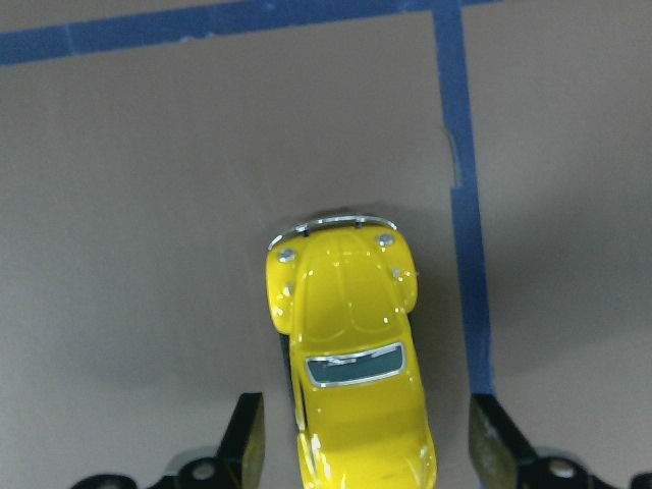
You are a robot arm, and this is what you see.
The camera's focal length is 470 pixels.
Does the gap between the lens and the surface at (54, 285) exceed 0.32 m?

nope

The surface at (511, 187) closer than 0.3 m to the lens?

yep

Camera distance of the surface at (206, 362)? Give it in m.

0.171 m

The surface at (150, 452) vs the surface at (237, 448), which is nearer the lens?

the surface at (237, 448)

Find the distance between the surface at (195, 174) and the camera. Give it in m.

0.160 m

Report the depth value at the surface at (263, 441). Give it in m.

0.152 m

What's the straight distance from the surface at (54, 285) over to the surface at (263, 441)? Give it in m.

0.089 m

